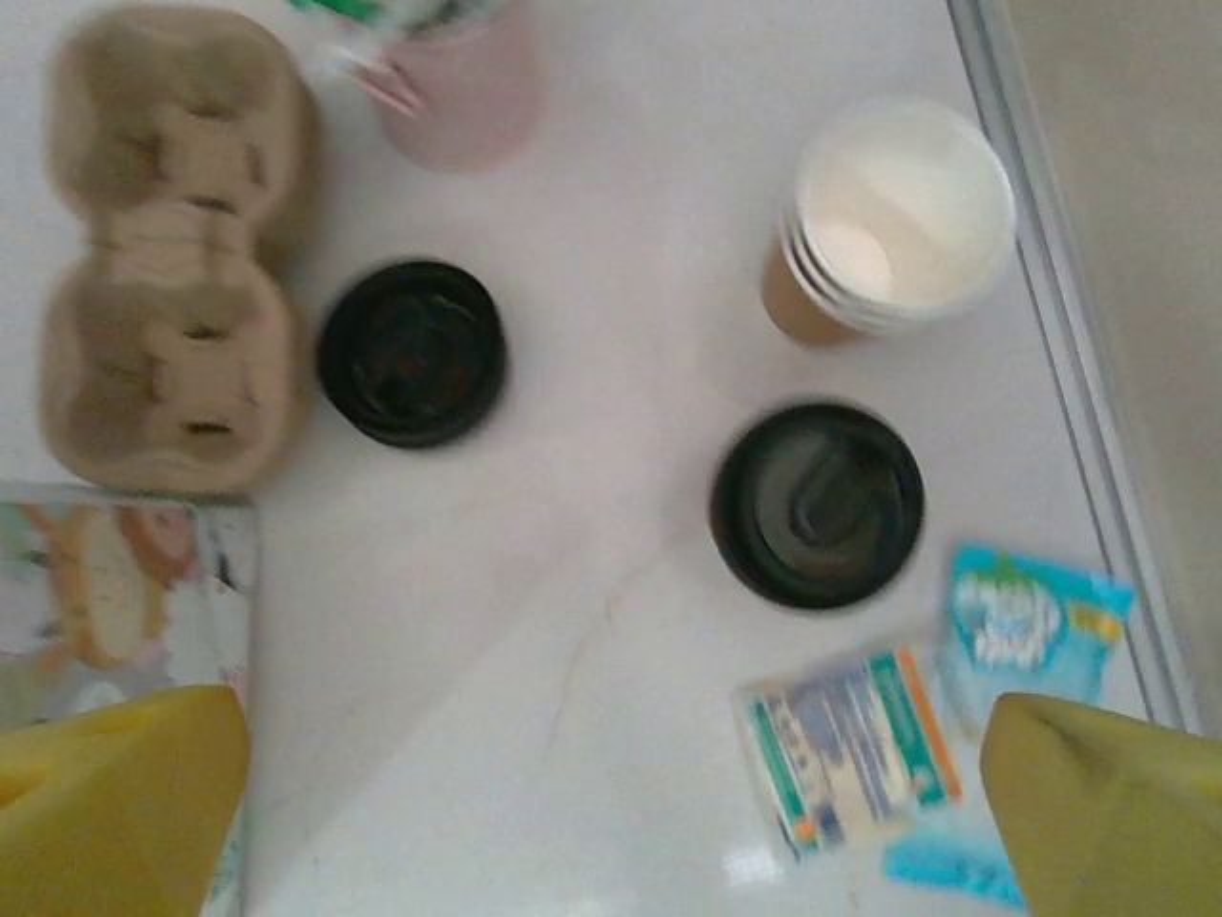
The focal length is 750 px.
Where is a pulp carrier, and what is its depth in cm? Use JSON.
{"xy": [172, 316], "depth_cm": 34.8}
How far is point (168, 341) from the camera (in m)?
0.357
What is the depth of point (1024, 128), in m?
0.451
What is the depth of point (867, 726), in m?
0.384
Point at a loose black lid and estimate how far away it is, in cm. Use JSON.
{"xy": [411, 354], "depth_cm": 37.0}
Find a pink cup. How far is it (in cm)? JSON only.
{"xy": [449, 77], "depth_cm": 32.4}
